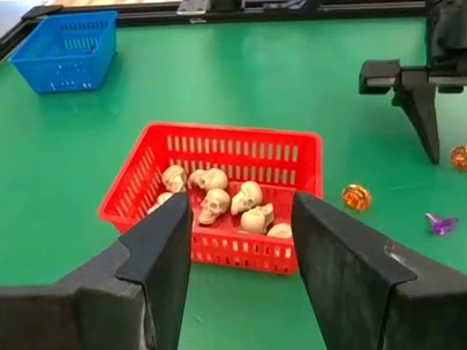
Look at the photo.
Question: If one sentence says the small orange trinket at 355,195 is not left of centre and another says the small orange trinket at 355,195 is not right of centre, which sentence is correct, the second or the first?
Answer: the first

Question: If the small orange trinket at 355,195 were nudged slightly to the right from the camera's view, would the small orange trinket at 355,195 and the purple trinket at 442,223 end up further apart or closer together?
Answer: closer together

Question: Cutting the print down the middle and keeping only the left piece, would you still have most of the purple trinket at 442,223?
Answer: no

